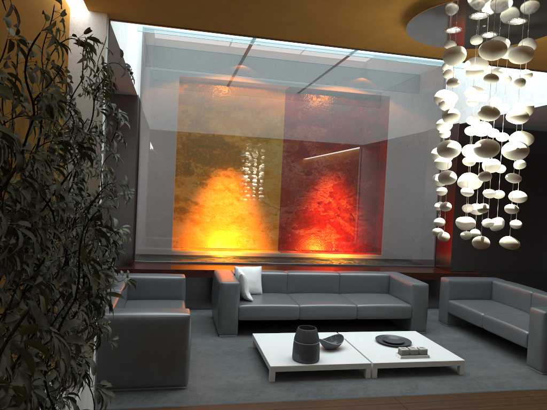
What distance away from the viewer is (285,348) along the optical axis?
4.90m

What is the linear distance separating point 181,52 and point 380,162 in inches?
143

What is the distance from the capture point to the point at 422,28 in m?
3.25

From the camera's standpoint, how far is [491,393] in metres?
4.35

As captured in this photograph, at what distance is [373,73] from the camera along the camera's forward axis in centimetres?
778

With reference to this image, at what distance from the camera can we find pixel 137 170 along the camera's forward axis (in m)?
7.02

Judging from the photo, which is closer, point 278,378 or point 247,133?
point 278,378

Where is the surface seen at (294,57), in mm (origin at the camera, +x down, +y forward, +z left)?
(-2338, 7500, -334)

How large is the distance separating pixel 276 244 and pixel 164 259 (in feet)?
5.73

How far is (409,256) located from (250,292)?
320 cm

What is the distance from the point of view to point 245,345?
212 inches

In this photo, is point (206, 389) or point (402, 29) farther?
point (206, 389)

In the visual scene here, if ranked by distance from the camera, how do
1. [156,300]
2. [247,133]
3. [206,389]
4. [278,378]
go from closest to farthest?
[206,389]
[278,378]
[156,300]
[247,133]

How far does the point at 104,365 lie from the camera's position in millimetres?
3964

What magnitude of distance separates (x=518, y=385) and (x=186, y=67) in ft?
19.4

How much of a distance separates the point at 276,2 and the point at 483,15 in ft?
4.32

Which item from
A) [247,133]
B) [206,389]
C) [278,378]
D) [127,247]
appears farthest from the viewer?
[247,133]

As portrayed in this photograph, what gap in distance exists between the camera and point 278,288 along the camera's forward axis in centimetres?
646

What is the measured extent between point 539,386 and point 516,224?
2.43 metres

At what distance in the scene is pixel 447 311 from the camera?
6.61 meters

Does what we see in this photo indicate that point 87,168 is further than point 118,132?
No

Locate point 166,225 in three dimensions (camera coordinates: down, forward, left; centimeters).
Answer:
(30, 718, 162)

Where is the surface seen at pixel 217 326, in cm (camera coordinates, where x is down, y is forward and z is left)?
(145, 567, 67)
